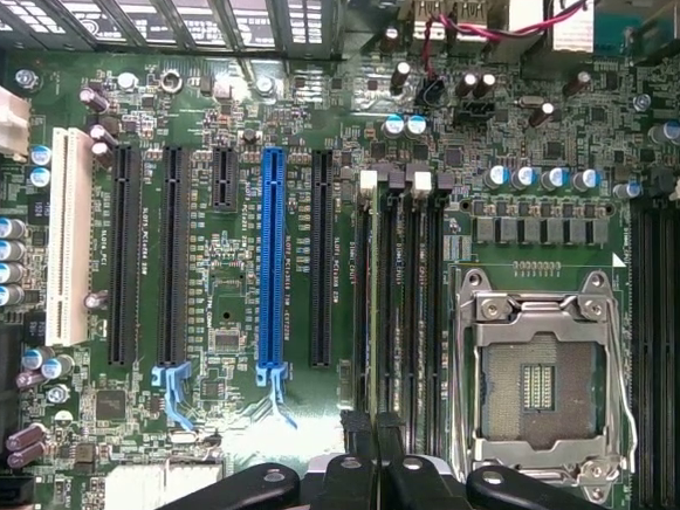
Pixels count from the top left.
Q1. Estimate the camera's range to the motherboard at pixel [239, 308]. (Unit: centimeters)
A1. Roughly 19.9 cm.

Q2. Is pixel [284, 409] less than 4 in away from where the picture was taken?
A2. No.

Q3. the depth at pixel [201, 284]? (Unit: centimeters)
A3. Roughly 19.9 cm.

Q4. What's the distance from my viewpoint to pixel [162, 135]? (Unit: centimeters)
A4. Roughly 20.1 cm.

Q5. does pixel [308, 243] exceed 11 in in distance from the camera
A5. No.

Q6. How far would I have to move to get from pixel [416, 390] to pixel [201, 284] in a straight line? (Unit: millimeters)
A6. Roughly 103 mm.

